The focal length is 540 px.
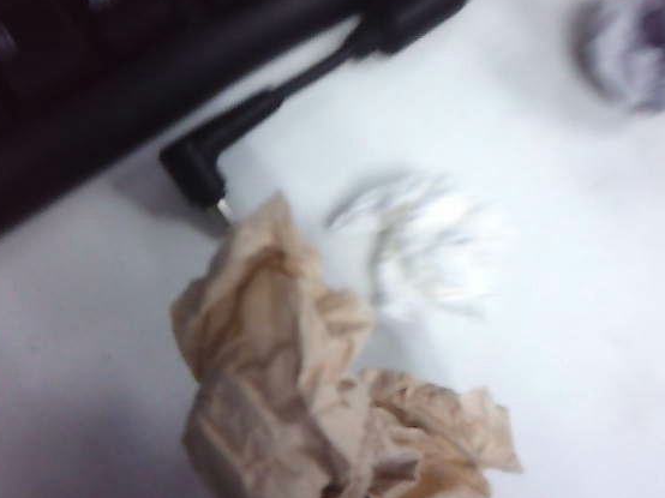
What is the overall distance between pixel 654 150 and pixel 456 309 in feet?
0.359

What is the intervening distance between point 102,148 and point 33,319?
0.045 m

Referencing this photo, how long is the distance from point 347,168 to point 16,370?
0.101 meters

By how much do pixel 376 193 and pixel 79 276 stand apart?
7.9 centimetres

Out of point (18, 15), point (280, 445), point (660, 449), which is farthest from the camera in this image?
point (660, 449)

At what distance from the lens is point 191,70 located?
0.141m

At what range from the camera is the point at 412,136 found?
6.79 inches

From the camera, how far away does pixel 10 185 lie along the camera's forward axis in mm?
129

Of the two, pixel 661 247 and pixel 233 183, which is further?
pixel 661 247

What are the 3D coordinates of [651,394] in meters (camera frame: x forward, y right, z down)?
(0.176, 0.104, 0.048)

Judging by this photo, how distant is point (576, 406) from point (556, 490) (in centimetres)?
2.6

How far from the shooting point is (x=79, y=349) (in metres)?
0.139

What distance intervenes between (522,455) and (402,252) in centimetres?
7.2

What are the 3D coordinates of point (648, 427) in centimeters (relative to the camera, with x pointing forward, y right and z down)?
(17.3, 10.2, 5.8)

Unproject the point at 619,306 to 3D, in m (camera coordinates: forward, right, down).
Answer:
(0.179, 0.096, 0.019)

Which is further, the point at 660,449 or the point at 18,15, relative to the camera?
the point at 660,449

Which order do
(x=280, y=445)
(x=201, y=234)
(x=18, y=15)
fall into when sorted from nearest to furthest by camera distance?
(x=280, y=445) → (x=18, y=15) → (x=201, y=234)

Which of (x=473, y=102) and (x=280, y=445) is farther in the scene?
(x=473, y=102)

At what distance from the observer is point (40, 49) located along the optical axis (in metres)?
0.128

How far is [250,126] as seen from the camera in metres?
0.147

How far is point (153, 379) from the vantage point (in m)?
0.142

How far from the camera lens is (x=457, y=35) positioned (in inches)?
7.23

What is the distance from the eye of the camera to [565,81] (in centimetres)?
19.1
